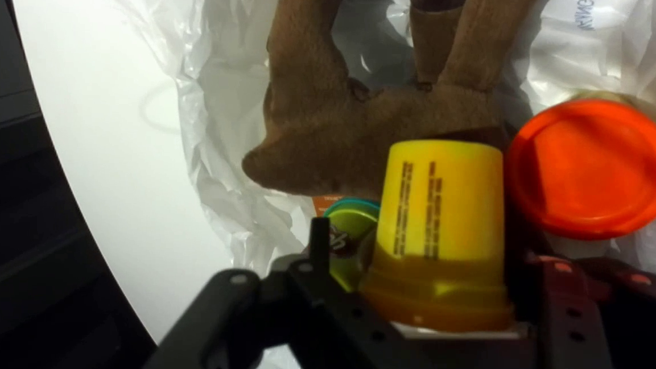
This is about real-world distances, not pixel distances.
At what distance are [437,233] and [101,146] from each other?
0.395m

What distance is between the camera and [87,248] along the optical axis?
1.193 metres

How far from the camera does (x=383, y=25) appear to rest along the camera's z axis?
20.5 cm

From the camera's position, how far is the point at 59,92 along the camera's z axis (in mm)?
418

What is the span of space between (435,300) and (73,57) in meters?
0.395

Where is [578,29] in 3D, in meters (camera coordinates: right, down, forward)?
(0.099, -0.062, 0.166)

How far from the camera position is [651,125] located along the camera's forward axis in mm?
135

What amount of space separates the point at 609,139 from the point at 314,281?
0.111m

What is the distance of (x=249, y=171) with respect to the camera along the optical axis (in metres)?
0.173

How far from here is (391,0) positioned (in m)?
0.198

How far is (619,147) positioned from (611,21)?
2.10 inches

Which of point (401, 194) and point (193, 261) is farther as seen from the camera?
point (193, 261)

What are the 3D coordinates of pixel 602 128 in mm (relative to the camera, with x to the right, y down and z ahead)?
(93, -19, 142)

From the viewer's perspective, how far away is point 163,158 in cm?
37.4

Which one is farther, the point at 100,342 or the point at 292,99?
the point at 100,342

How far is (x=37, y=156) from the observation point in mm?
1811

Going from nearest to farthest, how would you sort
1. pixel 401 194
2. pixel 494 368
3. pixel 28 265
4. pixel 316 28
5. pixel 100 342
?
pixel 494 368, pixel 401 194, pixel 316 28, pixel 28 265, pixel 100 342

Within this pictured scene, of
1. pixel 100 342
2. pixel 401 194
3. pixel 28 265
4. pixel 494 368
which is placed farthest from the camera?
pixel 100 342

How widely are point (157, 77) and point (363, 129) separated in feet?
0.765

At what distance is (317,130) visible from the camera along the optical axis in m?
0.162

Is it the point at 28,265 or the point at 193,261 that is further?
the point at 28,265

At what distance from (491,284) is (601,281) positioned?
0.035 metres

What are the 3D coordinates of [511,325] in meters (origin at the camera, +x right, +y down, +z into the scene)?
(0.054, 0.042, 0.123)
